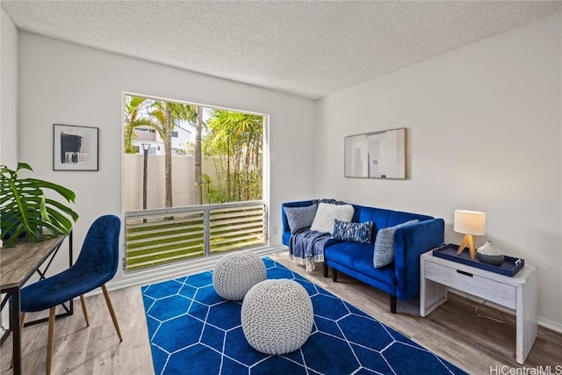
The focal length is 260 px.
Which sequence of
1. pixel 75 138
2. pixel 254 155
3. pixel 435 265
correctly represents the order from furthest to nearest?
1. pixel 254 155
2. pixel 75 138
3. pixel 435 265

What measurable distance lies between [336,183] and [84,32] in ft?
11.4

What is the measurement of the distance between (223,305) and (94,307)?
123 centimetres

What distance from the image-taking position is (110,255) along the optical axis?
6.56 feet

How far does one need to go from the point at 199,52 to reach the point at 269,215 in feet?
7.88

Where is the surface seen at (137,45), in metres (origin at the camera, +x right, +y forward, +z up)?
(-1.44, 2.62, 1.43)

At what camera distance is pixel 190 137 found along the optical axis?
11.7 feet

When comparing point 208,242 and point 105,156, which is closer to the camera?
point 105,156

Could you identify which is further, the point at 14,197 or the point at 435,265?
the point at 435,265

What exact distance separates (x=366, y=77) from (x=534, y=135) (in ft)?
6.29

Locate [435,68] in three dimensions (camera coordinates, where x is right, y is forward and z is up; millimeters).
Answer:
(1690, 2844, 1293)

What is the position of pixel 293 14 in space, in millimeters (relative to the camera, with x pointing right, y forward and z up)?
(103, 2104, 1395)

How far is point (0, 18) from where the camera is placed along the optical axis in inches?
79.7

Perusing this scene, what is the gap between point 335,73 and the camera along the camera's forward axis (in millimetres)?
3328

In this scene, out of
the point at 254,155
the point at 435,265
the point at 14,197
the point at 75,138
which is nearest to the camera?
the point at 14,197

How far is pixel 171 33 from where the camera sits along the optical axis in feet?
7.88

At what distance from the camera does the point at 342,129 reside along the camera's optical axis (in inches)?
159

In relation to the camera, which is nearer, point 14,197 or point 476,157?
point 14,197

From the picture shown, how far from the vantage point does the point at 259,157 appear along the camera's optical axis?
13.7 ft

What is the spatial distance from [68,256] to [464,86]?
167 inches

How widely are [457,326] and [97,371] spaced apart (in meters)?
2.71

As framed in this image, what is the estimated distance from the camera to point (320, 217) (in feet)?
11.5

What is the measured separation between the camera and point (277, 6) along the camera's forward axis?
78.8 inches
